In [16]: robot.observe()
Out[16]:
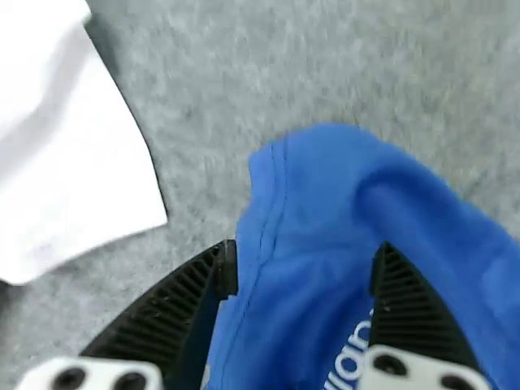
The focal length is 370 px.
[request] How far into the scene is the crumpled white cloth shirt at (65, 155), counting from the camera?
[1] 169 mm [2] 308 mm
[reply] 1
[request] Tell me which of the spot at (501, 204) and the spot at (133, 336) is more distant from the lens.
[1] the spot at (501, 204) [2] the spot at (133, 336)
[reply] 1
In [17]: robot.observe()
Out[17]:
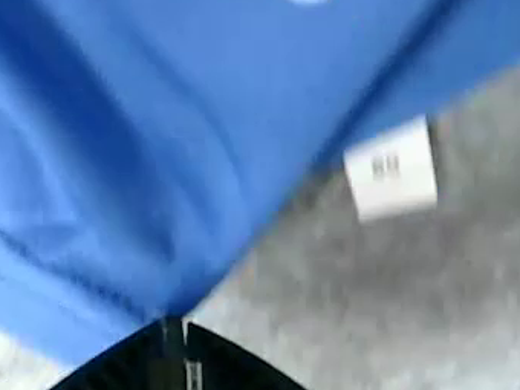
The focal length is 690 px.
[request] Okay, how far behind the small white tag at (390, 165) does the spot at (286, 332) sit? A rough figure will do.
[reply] 27 mm
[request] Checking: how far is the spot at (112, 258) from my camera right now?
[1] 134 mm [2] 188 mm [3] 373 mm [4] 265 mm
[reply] 1
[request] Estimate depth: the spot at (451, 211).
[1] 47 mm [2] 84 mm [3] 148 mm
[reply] 3
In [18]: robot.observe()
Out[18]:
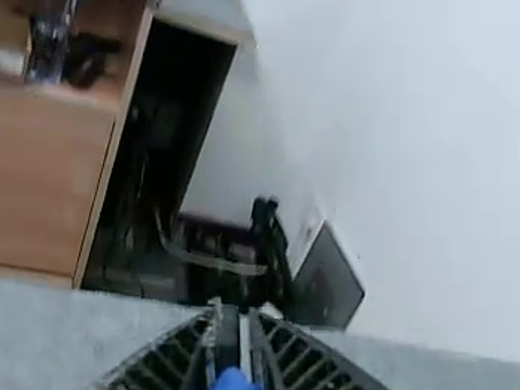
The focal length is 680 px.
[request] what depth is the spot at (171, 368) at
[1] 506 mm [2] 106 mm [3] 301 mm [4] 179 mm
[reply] 2
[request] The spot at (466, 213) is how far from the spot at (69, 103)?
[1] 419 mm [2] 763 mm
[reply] 2
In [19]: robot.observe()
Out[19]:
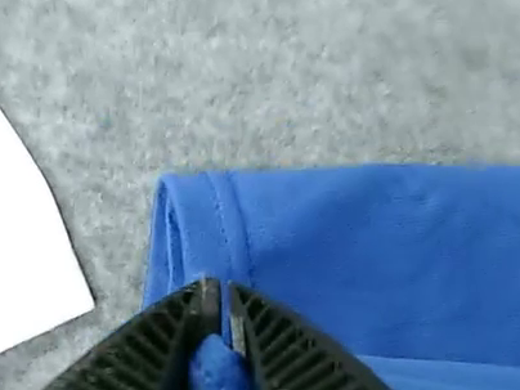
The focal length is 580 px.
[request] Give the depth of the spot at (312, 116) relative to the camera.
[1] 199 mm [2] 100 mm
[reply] 1
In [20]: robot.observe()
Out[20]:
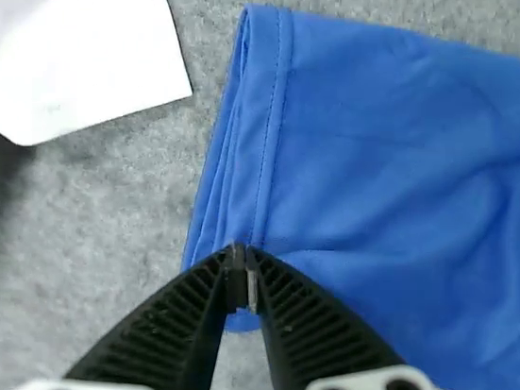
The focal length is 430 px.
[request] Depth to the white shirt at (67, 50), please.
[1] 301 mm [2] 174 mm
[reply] 2
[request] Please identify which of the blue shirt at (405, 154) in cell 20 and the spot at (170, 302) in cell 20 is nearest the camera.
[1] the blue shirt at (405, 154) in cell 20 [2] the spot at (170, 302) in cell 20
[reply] 2
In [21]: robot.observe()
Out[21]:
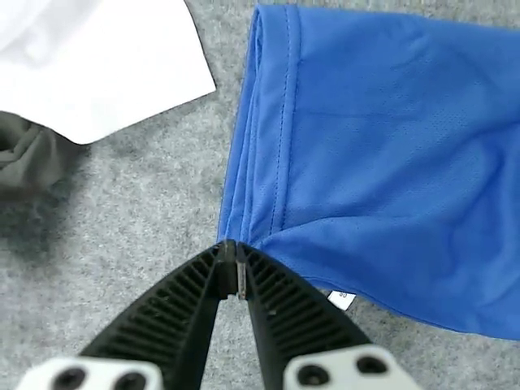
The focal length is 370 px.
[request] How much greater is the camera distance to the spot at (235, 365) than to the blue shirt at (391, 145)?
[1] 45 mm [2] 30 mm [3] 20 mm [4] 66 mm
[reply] 1
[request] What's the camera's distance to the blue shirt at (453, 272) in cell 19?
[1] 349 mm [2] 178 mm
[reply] 2
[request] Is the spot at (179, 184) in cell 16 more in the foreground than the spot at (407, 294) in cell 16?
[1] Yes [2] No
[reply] 2
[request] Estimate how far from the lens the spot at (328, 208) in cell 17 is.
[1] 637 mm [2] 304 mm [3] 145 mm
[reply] 3
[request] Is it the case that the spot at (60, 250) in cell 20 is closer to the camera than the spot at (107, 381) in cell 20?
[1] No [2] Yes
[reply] 1
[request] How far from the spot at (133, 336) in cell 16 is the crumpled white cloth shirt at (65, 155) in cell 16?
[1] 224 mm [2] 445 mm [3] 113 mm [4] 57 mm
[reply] 3
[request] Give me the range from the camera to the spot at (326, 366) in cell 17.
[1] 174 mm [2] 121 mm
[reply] 1
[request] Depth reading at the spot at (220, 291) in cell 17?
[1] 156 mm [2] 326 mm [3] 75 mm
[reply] 1
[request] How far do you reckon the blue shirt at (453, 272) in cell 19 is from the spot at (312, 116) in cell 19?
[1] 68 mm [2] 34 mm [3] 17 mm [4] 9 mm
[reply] 1
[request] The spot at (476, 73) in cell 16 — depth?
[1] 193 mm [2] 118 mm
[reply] 1
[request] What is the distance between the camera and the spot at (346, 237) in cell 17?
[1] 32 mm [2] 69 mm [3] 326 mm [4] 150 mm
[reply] 4
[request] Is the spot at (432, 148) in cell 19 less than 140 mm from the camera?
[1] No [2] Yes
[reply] 1
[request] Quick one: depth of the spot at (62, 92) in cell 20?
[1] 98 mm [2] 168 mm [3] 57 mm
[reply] 2
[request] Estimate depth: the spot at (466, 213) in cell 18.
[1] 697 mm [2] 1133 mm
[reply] 2
